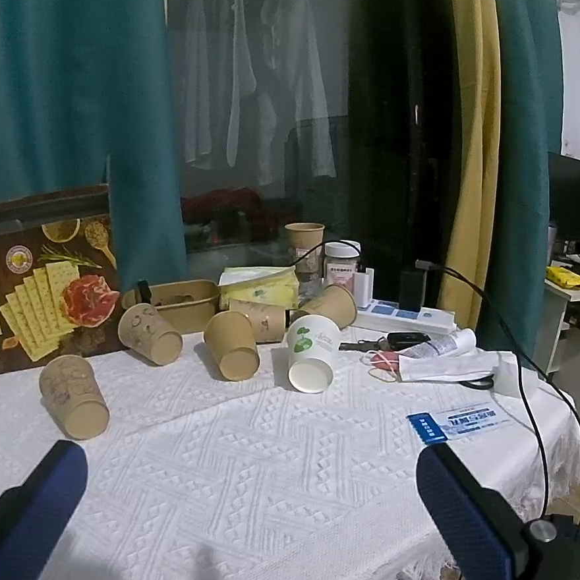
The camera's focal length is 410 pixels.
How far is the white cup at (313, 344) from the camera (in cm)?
52.4
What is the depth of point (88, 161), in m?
0.610
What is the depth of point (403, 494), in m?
0.323
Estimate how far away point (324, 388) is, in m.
0.484
